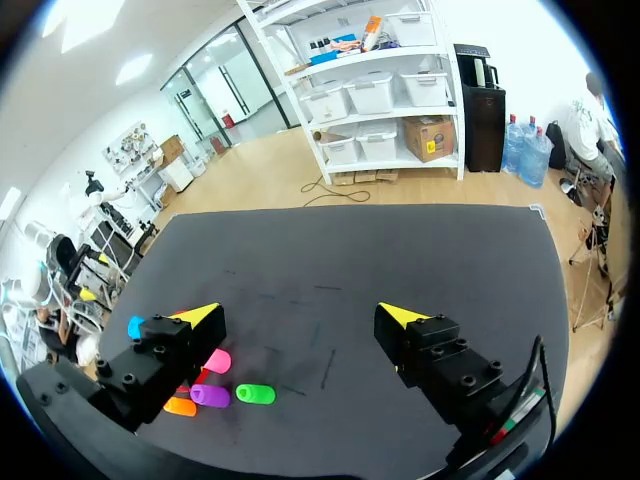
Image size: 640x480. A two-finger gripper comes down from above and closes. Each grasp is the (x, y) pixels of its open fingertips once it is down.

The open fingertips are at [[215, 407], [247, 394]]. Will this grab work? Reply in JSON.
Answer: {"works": false, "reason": "finger_hits_object"}

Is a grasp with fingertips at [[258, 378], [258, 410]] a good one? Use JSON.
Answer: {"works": true}

